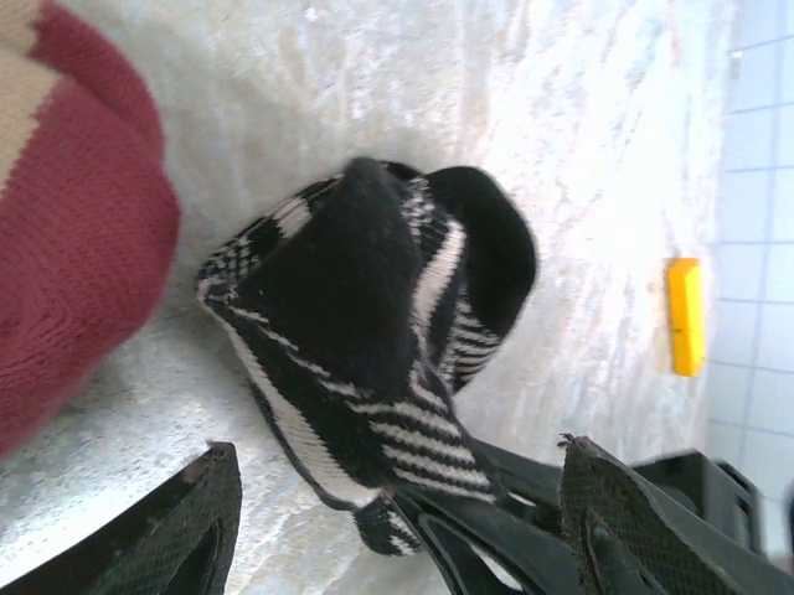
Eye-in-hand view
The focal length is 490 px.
Question: Please report the offset of the knit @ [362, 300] from the fingertips as a signed x, y, z triple in cm along the camera axes x right, y up, z backward.
Answer: (-0.7, 3.3, 0.7)

